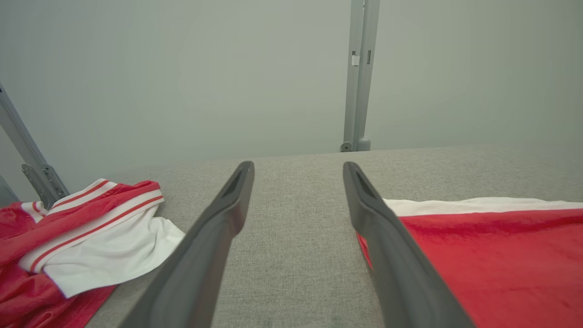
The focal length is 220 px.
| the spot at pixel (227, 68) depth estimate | 58.3 cm |
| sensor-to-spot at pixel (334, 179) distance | 30.8 cm |
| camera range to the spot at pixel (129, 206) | 22.7 cm |
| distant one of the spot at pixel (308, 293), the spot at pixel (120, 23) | The spot at pixel (120, 23) |
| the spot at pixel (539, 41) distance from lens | 58.5 cm |
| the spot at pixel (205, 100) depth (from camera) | 62.0 cm |
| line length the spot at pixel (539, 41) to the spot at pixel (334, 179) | 78.2 cm |
